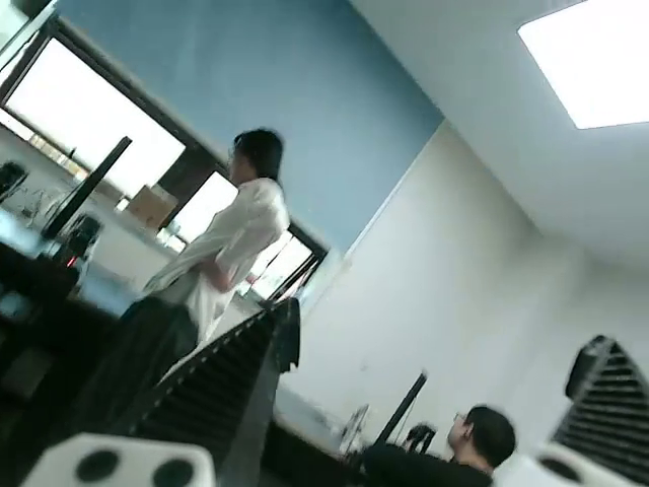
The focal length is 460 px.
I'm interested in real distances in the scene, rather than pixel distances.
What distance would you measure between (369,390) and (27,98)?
7.859 ft

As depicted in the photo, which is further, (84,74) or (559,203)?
(559,203)

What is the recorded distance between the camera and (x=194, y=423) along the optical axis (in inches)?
3.28

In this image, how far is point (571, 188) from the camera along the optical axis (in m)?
2.645

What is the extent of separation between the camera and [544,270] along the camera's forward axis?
122.09 inches

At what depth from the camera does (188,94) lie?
224.5cm

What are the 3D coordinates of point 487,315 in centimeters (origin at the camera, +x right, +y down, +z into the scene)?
(104.9, 48.8, 314.4)

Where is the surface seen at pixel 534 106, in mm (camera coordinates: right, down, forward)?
(1014, -697, 2323)

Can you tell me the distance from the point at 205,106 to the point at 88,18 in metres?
0.608

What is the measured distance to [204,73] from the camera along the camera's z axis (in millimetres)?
2256

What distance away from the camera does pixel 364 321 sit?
2.807 meters

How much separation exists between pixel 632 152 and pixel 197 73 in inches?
83.51

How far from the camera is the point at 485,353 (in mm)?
3025

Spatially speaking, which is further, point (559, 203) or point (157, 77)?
point (559, 203)

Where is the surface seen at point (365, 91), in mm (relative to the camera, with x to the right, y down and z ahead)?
(174, -853, 2569)

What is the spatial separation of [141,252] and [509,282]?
7.727 feet

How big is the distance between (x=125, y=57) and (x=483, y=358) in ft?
8.811

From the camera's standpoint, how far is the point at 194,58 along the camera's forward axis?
2231 millimetres

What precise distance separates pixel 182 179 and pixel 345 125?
92.7cm

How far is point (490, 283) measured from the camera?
3123 millimetres

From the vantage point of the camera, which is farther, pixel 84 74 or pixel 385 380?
pixel 385 380
